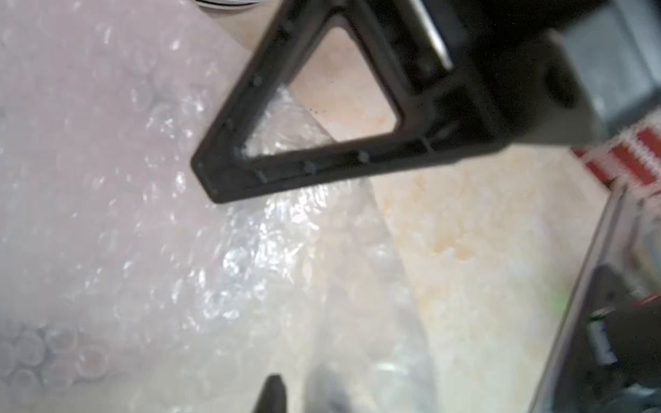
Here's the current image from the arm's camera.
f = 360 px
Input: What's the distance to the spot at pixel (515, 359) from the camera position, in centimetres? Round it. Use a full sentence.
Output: The spot at pixel (515, 359) has a depth from the camera of 31 cm.
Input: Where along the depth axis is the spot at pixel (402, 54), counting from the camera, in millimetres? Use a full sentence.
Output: Along the camera's viewing axis, the spot at pixel (402, 54) is 89 mm out.
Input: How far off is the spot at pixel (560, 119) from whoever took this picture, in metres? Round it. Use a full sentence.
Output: Relative to the camera, the spot at pixel (560, 119) sits at a depth of 0.07 m.
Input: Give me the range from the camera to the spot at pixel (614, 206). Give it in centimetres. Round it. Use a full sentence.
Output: The spot at pixel (614, 206) appears at a camera distance of 51 cm.
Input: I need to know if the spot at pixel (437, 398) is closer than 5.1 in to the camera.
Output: no
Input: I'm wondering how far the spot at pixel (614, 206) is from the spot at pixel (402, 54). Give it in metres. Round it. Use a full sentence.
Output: In the real scene, the spot at pixel (402, 54) and the spot at pixel (614, 206) are separated by 0.55 m, point to point.
